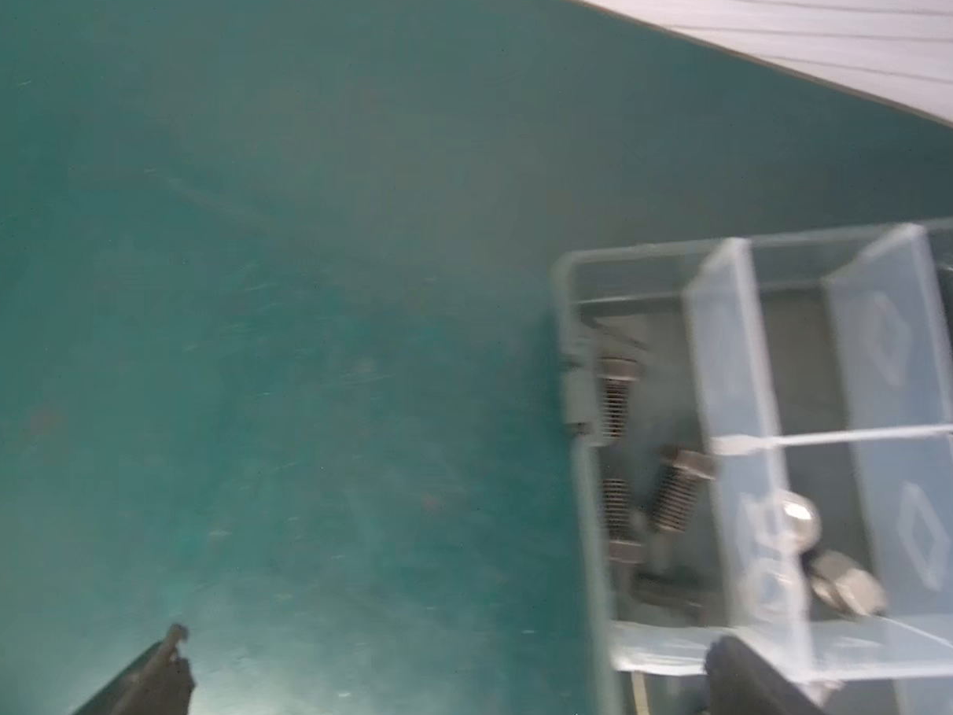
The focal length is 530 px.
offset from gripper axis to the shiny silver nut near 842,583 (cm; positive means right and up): 17, -8
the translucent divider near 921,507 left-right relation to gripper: right
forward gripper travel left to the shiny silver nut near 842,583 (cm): 9
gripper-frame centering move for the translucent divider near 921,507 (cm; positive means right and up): 19, -5
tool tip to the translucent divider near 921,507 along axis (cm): 10
